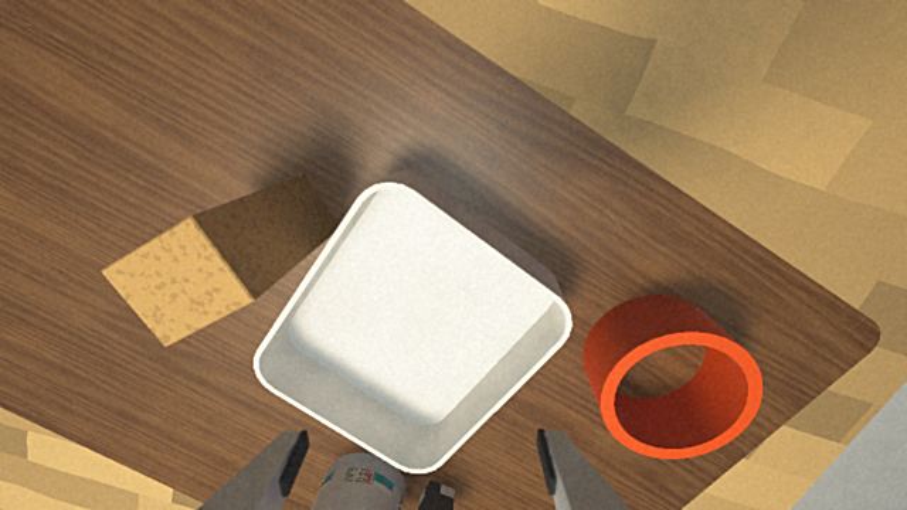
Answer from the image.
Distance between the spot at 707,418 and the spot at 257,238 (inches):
11
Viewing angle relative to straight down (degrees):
20
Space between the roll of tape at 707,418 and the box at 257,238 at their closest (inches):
7
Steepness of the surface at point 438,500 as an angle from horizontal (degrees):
90
